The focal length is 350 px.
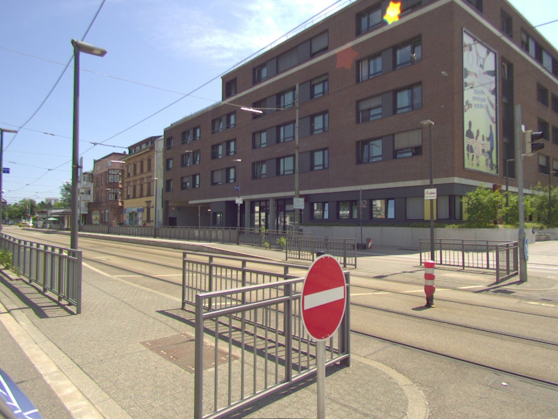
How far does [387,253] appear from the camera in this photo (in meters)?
18.8

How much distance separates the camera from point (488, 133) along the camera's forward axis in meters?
23.2

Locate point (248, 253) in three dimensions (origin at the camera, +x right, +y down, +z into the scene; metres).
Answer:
(-1.41, 1.97, 16.07)

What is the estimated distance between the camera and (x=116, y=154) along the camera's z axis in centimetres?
6695

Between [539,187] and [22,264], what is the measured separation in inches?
1357

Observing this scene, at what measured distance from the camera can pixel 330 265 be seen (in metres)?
12.4

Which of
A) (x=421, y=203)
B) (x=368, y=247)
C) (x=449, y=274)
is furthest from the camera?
(x=421, y=203)

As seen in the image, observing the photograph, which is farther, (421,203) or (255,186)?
(255,186)

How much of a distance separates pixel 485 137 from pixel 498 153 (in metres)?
2.04

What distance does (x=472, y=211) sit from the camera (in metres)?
19.4

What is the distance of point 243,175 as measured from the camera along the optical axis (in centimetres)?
3530

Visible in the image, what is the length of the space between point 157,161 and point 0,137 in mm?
39981

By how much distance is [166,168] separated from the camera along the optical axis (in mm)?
49179

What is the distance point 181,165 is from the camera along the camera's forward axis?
4589 cm

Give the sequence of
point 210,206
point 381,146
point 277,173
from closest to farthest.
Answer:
point 381,146
point 277,173
point 210,206

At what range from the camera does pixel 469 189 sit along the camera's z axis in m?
21.4

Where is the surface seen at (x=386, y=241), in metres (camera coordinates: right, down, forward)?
(6.82, 1.98, 22.02)

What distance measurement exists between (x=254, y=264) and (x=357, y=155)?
15.1 meters

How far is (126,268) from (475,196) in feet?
60.4

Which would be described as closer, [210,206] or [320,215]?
[320,215]

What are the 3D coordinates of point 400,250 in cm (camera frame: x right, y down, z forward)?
(692, 228, 1975)

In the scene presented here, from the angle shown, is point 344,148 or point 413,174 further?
point 344,148

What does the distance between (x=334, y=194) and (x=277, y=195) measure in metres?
6.36
